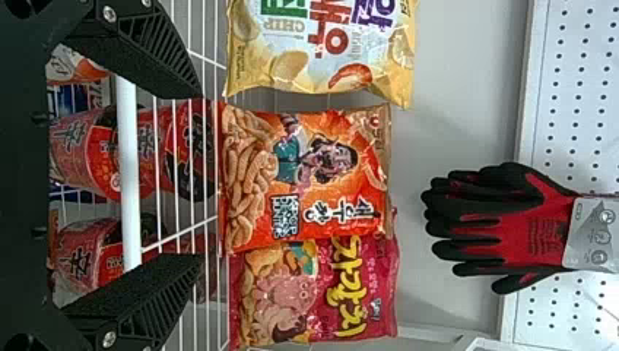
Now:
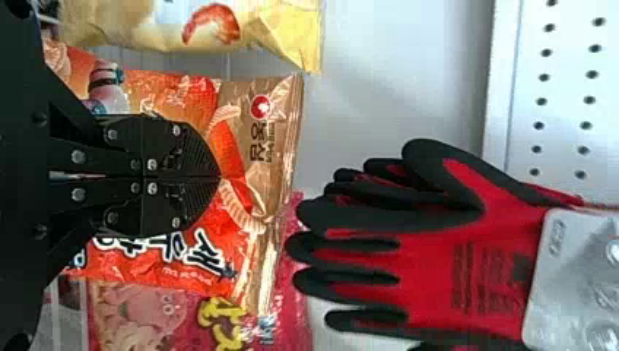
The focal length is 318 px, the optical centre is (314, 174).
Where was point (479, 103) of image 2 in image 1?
[511, 134]
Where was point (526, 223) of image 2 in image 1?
[564, 205]
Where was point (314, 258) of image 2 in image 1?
[450, 233]
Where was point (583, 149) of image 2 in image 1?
[573, 163]
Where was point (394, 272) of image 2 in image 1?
[497, 236]
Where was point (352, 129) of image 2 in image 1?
[426, 149]
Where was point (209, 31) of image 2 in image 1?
[350, 81]
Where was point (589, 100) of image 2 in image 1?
[576, 136]
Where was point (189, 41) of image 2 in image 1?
[332, 87]
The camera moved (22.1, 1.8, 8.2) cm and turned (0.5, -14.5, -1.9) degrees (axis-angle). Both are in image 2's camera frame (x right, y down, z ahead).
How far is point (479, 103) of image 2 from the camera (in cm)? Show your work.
Same point in image 1: (511, 134)
Lens distortion: small
Without the rotation = (511, 134) rotated by (-0.5, 14.5, 1.9) degrees = (648, 138)
Parallax in x = 648 - 479 = 169 px
Pixels from centre = 648 - 314 = 334 px
Depth = (focal length × move right - pixels from centre × move ahead) / parallax = (318 × 22.1 - 334 × 8.2) / 169 = (7027.8 - 2738.8) / 169 = 4289 / 169 = 25.4 cm
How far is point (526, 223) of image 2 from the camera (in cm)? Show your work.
Same point in image 1: (564, 205)
Lens distortion: small
Without the rotation = (564, 205) rotated by (-0.5, 14.5, 1.9) degrees = (730, 230)
Parallax in x = 730 - 526 = 204 px
Pixels from centre = 730 - 314 = 416 px
Depth = (focal length × move right - pixels from centre × move ahead) / parallax = (318 × 22.1 - 416 × 8.2) / 204 = (7027.8 - 3411.2) / 204 = 3616.6 / 204 = 17.7 cm
